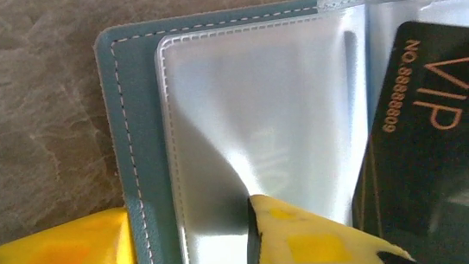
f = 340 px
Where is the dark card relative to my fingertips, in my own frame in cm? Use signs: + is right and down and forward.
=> (6.2, -0.5, 0.5)
